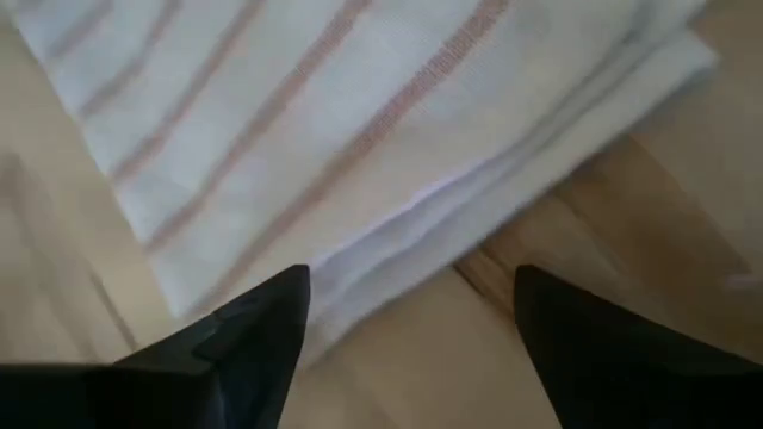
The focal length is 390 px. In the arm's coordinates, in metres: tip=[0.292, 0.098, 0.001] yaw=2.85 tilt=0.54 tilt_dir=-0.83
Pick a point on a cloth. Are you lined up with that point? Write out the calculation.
Cloth: pixel (305, 126)
Spot straight below the gripper: (427, 274)
Error right in the picture: about -0.044 m
Error up in the picture: about 0.045 m
Picture right, in the arm's axes = (cos(yaw), sin(yaw)) = (cos(2.85), sin(2.85)) = (-0.958, 0.287)
Picture up, in the arm's axes = (-sin(yaw), cos(yaw)) = (-0.287, -0.958)
Move = error right * picture right + error up * picture up = -0.044 * (-0.958, 0.287) + 0.045 * (-0.287, -0.958) = (0.029, -0.056) m
Target = tip + move = (0.292, 0.098) + (0.029, -0.056) = (0.321, 0.042) m
Distance to move = sqrt(0.029^2 + (-0.056)^2) = 0.063 m
Lined up (within 0.02 m)? 0.063 >= 0.02, so no
